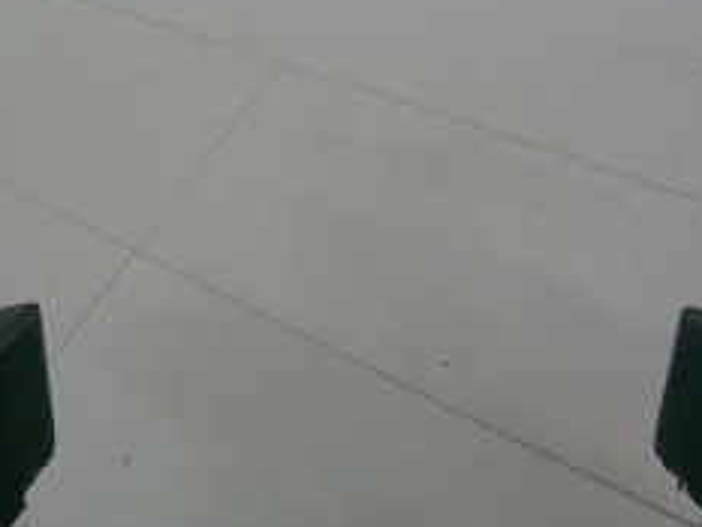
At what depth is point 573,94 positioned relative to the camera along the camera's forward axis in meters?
0.23

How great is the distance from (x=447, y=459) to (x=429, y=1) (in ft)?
0.58

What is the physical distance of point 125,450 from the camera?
7.08 inches

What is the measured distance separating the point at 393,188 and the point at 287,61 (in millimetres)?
72

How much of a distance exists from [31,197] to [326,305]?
11.7cm

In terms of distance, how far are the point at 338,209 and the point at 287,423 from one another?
0.238 feet

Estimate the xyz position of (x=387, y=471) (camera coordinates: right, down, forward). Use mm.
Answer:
(9, 55, 173)

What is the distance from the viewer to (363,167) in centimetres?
22.3

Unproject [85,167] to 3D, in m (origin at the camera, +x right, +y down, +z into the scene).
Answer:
(-0.097, -0.035, 0.232)

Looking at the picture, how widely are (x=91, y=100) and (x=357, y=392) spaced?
15.6cm

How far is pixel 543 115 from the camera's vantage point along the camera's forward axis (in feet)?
0.75

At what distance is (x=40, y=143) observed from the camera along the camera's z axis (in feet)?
0.79

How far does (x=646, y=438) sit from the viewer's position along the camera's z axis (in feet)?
0.57

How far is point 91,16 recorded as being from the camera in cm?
27.3

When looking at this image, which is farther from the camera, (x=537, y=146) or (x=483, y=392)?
(x=537, y=146)

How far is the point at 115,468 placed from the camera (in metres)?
0.18

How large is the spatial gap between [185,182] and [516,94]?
118 millimetres

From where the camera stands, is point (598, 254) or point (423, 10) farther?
point (423, 10)

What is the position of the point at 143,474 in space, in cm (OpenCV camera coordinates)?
(-5.8, 5.9, 17.6)

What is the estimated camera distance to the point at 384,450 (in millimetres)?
176

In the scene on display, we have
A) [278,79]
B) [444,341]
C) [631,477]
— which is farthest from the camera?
[278,79]

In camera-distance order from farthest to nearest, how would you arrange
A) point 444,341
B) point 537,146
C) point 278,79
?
point 278,79, point 537,146, point 444,341

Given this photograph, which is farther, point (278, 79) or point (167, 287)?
point (278, 79)
